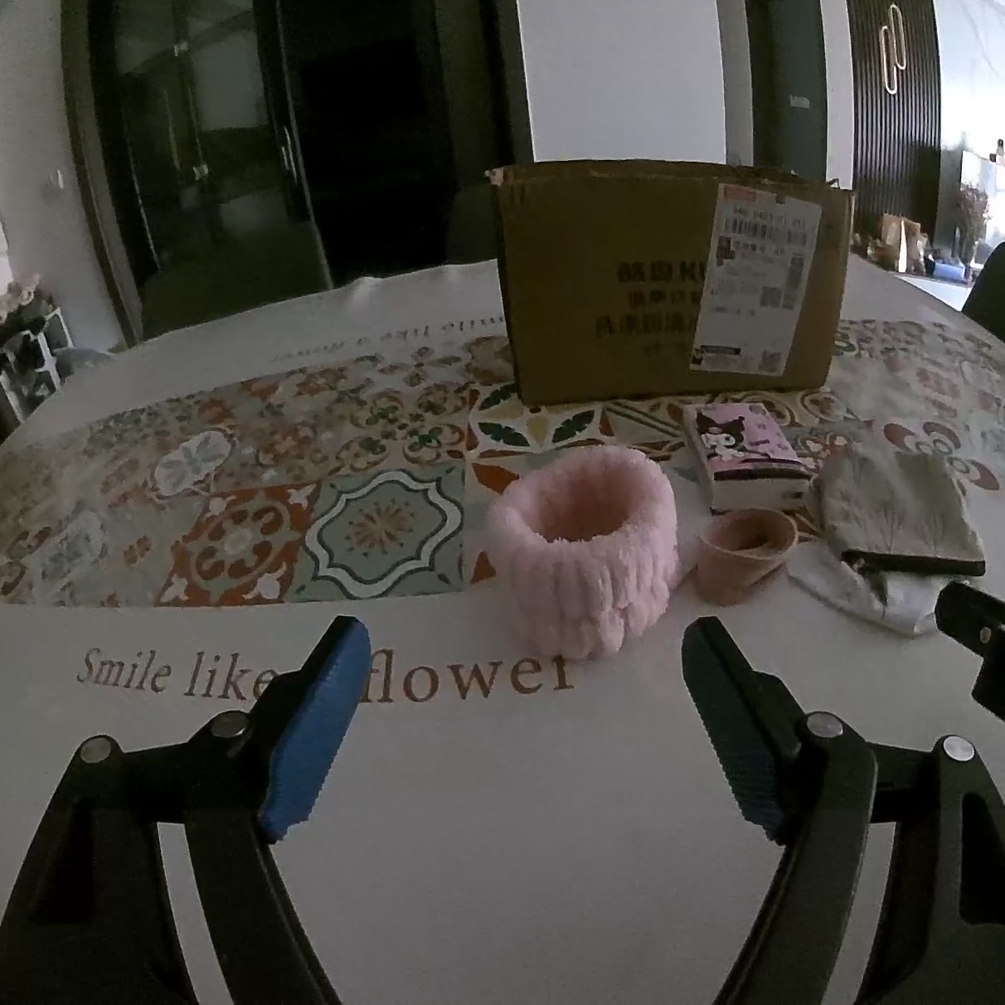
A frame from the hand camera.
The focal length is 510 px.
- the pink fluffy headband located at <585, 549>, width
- around 7.0 centimetres
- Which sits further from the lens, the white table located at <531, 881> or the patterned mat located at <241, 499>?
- the patterned mat
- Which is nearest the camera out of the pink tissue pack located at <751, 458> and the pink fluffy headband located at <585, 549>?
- the pink fluffy headband
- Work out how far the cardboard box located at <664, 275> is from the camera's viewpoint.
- around 27.9 centimetres
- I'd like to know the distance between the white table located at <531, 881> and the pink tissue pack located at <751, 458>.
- around 20.6 centimetres
